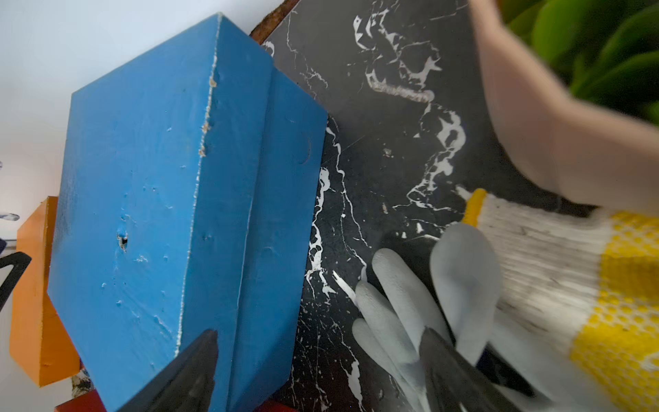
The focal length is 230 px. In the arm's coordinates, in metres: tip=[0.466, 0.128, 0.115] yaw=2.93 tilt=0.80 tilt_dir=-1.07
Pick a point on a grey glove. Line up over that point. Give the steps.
Grey glove: at (411, 302)
Spot straight below the gripper: (384, 299)
Offset right in the image ≈ 0.018 m
Offset up in the image ≈ 0.001 m
Image right, in the arm's axes = (cos(yaw), sin(yaw)) = (cos(2.93), sin(2.93)) = (-0.978, 0.210)
Image up, in the arm's axes = (-sin(yaw), cos(yaw)) = (-0.210, -0.978)
Move = offset right × image right + offset up × image up = 0.018 × (-0.978, 0.210) + 0.001 × (-0.210, -0.978) = (-0.018, 0.003) m
Target = tip + move = (0.466, 0.128) + (-0.018, 0.003) = (0.448, 0.131) m
Distance to move = √((-0.018)² + 0.003²) = 0.018 m
Already lined up (within 0.02 m)? 0.018 < 0.02, so yes
